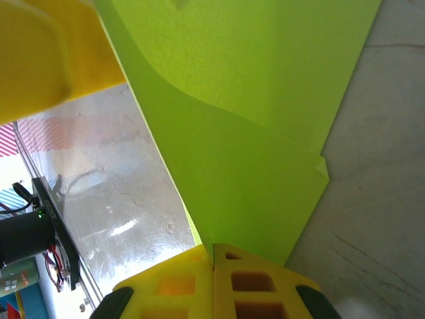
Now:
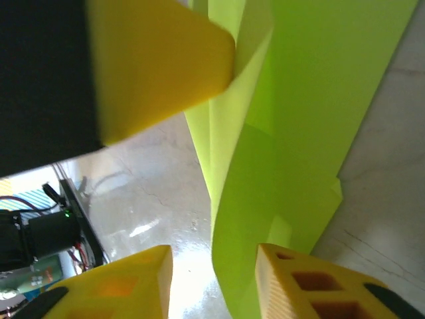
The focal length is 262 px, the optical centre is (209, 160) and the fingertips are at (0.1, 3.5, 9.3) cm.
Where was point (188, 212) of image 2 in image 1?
[163, 213]
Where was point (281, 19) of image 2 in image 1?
out of view
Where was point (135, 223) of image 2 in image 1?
[109, 225]
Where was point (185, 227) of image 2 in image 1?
[161, 230]
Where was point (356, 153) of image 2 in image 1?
[352, 145]
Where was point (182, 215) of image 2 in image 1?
[157, 217]
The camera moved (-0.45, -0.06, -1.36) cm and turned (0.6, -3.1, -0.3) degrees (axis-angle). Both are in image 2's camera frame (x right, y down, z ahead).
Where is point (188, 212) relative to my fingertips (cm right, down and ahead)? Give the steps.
In image 1: (163, 213)
Lens distortion: small
With the camera's turn undone = (163, 213) rotated by (-0.6, 3.1, 0.3) degrees = (177, 215)
Shift in x = 177 − 188 = -11 px
Pixels from centre = 177 − 209 = -32 px
Depth = (focal length × move right − pixels from centre × move ahead) / shift = (262 × (-0.45) − (-32) × (-1.36)) / (-11) = (-117.9 − 43.52) / (-11) = -161.42 / (-11) = 14.7 cm
Right of the camera = (x − centre x) × depth / focal length = (188 − 209) × 14.7 / 262 = -1.2 cm
Down from the camera = (y − centre y) × depth / focal length = (212 − 160) × 14.7 / 262 = 2.9 cm
From the fingertips = (right, down, depth) − fingertips = (-1.2, 2.9, 14.7) − (0.1, 3.5, 9.3) = (-1.3, -0.6, 5.4) cm
If I closed now, would that point be between the fingertips? no
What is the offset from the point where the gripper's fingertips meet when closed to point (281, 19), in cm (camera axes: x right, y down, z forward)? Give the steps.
In image 1: out of view, so can't triangulate
Depth ≈ 8.6 cm
Right of the camera = (x − centre x) × depth / focal length = (281 − 209) × 8.6 / 262 = 2.4 cm
Down from the camera = (y − centre y) × depth / focal length = (19 − 160) × 8.6 / 262 = -4.6 cm
From the fingertips = (right, down, depth) − fingertips = (2.4, -4.6, 8.6) − (0.1, 3.5, 9.3) = (2.3, -8.1, -0.7) cm
If I closed now, would that point be between the fingertips? no
